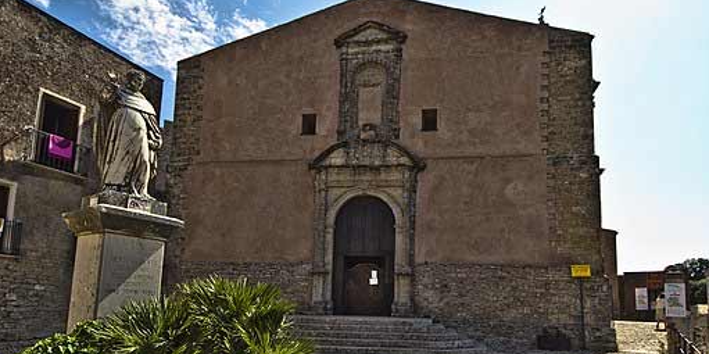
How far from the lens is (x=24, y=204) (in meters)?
14.7

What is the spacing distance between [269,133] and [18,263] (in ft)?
21.9

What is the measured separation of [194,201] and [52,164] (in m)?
3.57

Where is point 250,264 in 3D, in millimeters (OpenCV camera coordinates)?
(-2650, 2227, 16051)

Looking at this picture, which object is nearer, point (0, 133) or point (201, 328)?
point (201, 328)

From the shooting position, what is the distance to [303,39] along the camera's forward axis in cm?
1725

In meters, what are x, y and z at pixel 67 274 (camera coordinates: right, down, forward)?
(-7.16, 2.42, 15.77)

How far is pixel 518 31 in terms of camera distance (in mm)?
15660

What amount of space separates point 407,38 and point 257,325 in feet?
41.5

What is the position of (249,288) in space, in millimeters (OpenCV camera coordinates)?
(-875, 922, 5226)

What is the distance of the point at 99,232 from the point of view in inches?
220

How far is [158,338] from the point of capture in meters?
4.51

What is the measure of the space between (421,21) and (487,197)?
4.99m

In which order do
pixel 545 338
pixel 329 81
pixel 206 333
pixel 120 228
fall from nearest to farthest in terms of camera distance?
1. pixel 206 333
2. pixel 120 228
3. pixel 545 338
4. pixel 329 81

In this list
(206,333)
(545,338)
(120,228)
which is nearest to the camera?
(206,333)

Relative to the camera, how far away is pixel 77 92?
16.4 metres

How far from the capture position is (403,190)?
15491 mm

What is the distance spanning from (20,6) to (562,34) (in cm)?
1291

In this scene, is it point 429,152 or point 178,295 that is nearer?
point 178,295

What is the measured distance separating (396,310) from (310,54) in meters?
7.16

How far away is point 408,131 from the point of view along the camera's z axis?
16.0 meters

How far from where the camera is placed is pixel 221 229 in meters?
16.5

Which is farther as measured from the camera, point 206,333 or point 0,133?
point 0,133
